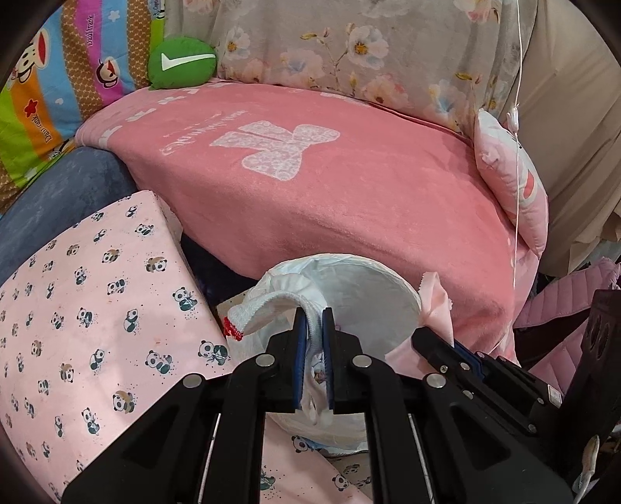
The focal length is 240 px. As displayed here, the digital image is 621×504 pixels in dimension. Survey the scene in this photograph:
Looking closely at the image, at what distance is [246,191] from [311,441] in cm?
36.7

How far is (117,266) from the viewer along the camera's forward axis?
27.2cm

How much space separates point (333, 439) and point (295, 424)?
4.1cm

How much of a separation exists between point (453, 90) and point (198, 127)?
0.824 metres

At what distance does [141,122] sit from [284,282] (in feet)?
2.429

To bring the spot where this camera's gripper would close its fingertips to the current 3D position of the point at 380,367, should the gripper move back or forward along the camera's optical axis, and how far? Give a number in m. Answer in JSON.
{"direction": "back", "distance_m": 0.057}

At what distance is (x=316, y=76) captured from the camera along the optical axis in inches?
29.93

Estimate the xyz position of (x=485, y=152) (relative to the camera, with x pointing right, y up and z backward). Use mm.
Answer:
(400, 241, -421)

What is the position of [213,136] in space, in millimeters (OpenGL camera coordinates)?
(-230, 263, -453)

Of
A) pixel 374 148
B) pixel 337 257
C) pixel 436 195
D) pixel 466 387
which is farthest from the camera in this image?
pixel 374 148

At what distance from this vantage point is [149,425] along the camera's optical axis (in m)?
0.044

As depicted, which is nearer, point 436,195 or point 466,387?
point 466,387

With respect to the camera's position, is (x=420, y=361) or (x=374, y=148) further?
(x=374, y=148)

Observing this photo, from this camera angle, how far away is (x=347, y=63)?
0.665 metres

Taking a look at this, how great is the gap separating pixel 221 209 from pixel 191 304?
219mm

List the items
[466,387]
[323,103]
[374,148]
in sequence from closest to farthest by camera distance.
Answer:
[466,387] < [374,148] < [323,103]

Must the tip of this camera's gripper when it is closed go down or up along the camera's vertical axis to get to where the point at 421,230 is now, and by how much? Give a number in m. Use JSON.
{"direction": "up", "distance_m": 0.074}

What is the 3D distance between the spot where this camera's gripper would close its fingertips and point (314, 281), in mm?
210

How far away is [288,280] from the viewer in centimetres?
16.1

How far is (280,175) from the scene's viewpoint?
38.7 centimetres

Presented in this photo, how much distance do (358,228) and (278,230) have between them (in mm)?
133

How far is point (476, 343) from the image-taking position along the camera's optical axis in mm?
356

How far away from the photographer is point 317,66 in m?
0.715

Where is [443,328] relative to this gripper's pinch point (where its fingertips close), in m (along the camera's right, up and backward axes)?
(0.091, -0.018, -0.017)

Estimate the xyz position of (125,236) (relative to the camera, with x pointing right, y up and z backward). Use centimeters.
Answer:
(-32.3, 3.0, -30.8)

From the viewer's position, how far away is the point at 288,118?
0.563 meters
